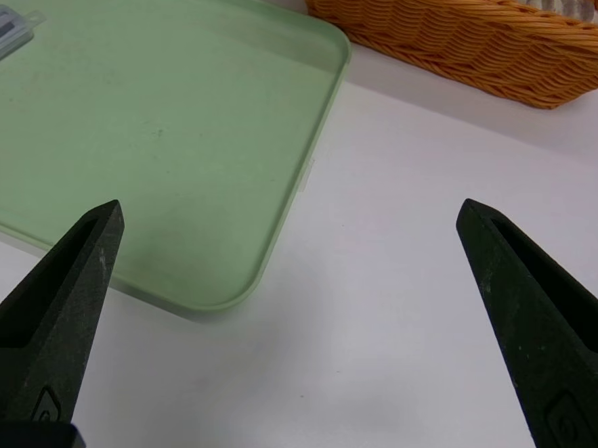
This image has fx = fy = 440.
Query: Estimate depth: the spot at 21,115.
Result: 29.9 cm.
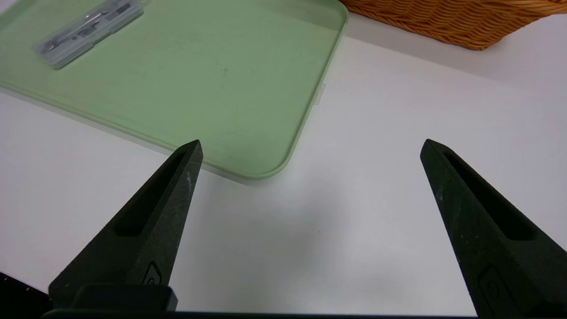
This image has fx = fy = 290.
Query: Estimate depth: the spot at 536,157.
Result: 28.9 cm.
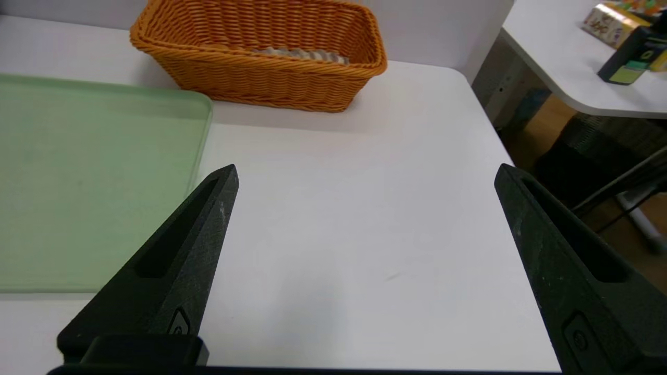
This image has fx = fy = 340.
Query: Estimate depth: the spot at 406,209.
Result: 37.7 cm.
